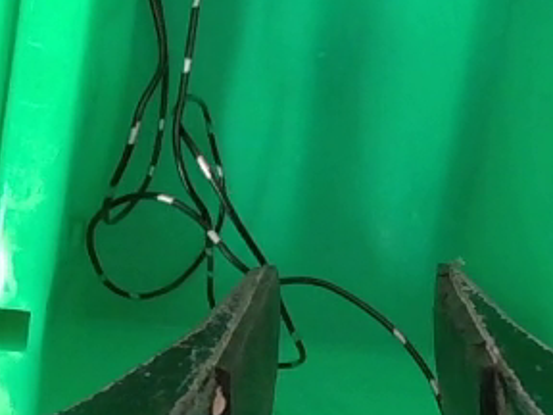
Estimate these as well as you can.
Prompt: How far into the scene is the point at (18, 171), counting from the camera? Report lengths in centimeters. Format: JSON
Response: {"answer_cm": 12.0}

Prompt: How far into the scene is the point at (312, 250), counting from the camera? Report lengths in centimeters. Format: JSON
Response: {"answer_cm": 20.6}

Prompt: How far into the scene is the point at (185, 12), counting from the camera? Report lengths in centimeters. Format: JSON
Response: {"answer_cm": 19.0}

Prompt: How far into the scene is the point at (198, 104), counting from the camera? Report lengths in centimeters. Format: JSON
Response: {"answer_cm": 19.4}

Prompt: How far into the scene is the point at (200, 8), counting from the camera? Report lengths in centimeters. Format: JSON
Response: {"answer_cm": 19.0}

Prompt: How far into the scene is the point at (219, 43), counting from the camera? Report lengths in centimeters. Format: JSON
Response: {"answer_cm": 19.2}

